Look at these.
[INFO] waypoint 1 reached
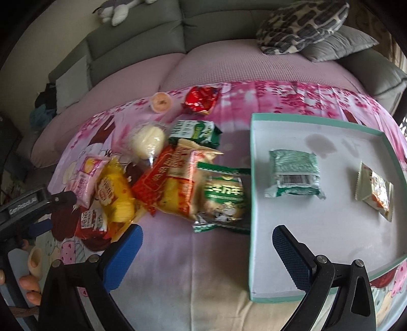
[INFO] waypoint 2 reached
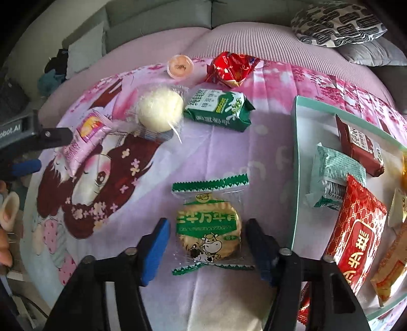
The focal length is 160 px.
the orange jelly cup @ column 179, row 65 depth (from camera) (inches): 9
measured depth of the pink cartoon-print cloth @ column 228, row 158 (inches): 6
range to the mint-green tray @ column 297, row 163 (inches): 4
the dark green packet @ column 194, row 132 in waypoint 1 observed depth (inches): 8
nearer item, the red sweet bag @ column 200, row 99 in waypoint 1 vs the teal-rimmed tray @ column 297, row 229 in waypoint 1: teal-rimmed tray
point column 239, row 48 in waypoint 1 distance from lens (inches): 17
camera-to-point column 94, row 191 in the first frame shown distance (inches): 10
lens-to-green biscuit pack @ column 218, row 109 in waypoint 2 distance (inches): 6
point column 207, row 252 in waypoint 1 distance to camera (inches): 6
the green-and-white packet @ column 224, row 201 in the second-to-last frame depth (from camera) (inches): 6
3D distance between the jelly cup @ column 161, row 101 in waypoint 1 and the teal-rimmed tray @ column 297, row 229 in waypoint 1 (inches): 13
